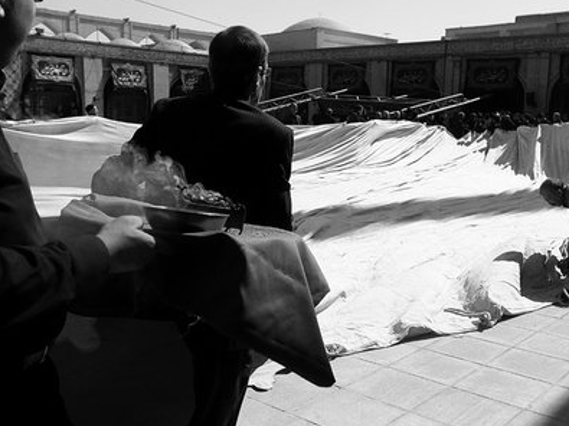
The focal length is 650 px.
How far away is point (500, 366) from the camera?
385cm

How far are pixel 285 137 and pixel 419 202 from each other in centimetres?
695

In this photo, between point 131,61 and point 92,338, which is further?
point 131,61

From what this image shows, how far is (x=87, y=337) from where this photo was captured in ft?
9.70

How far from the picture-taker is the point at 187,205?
5.62ft

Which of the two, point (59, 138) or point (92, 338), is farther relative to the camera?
point (59, 138)

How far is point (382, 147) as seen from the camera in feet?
38.0

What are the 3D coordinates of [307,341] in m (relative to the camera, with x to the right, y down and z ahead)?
(0.06, 0.33, 1.67)

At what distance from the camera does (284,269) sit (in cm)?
172

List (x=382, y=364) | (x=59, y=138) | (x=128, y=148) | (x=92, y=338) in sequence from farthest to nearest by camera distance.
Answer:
(x=59, y=138) > (x=382, y=364) > (x=92, y=338) > (x=128, y=148)

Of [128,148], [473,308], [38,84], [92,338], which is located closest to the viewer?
[128,148]

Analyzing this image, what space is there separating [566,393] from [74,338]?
2.51 metres

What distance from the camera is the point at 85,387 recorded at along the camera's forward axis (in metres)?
3.02

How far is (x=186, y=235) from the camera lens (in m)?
1.51

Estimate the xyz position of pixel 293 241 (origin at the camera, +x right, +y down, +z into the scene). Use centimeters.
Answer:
(2, 8, 182)

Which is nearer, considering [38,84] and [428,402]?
[428,402]

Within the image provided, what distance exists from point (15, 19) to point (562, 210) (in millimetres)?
8914

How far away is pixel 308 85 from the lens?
26.7 m

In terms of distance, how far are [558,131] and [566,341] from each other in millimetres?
9311

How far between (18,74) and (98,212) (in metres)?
23.2

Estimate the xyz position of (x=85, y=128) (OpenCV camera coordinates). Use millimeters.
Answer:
(-2456, -1042, 8183)

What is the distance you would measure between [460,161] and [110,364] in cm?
954

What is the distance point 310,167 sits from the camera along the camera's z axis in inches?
430
